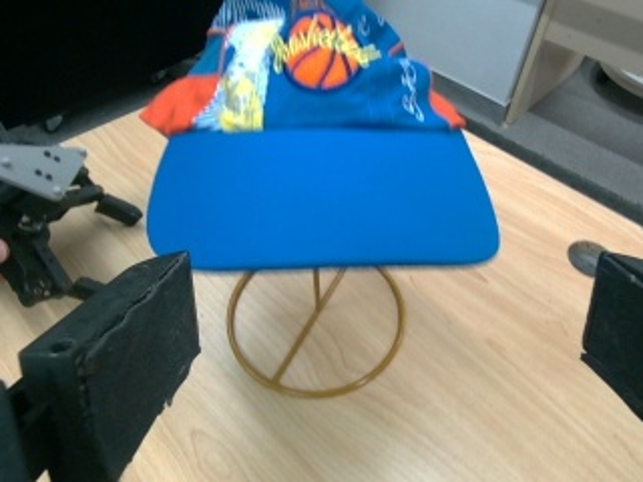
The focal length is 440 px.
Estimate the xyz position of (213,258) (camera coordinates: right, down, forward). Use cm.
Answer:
(-3.7, 0.6, 15.7)

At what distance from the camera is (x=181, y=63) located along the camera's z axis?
176.9 cm

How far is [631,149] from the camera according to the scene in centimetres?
144.3

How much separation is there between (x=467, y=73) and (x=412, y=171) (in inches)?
61.94

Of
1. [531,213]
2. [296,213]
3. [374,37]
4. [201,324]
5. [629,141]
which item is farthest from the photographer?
[629,141]

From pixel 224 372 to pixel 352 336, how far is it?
111 millimetres

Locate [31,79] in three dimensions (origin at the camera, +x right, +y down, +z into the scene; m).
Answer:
(-0.884, -0.495, 1.391)

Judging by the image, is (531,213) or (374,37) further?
(531,213)

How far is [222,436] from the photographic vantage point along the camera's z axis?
0.333m

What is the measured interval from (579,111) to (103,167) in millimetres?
1681

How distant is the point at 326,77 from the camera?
173 mm

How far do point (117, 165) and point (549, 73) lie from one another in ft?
5.111

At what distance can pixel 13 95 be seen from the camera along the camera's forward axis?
1383 mm

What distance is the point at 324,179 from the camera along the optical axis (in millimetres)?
168

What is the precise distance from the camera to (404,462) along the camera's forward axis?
0.316 metres

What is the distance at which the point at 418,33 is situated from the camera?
5.304 ft

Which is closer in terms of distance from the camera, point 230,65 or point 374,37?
point 230,65

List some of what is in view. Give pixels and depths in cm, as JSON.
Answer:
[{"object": "stiff brim", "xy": [322, 199], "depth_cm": 16.5}]
